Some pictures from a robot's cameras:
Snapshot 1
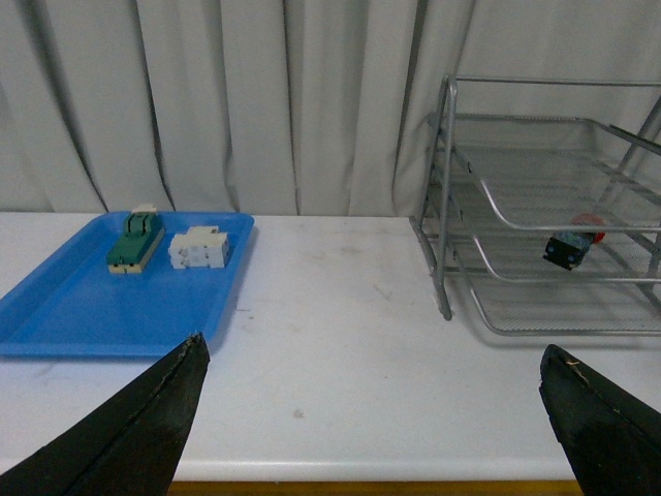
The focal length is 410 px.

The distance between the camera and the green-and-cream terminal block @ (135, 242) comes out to 60.0 centimetres.
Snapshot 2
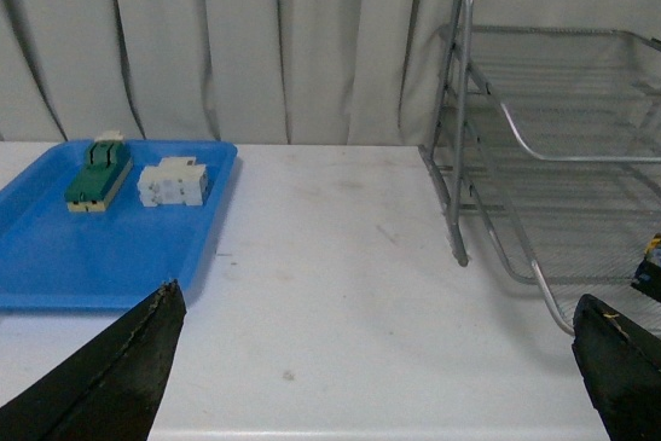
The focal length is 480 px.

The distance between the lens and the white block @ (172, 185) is 58.5 centimetres.
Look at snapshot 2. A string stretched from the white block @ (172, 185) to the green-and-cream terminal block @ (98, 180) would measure 9.5 centimetres.
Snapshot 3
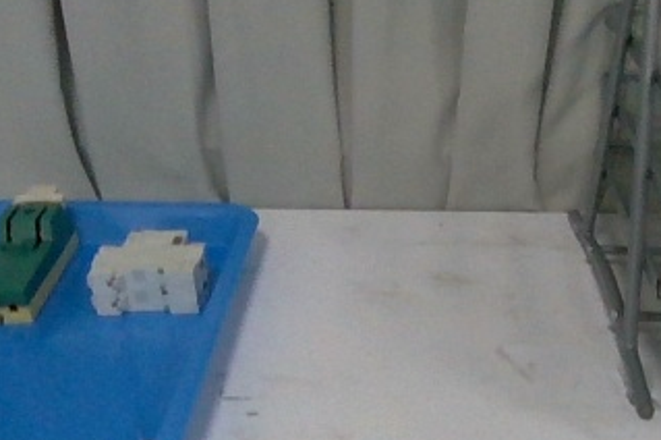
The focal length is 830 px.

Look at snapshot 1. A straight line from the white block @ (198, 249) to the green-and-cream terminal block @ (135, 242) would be 9.9 centimetres long.
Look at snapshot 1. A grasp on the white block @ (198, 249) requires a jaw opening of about 8.3 centimetres.
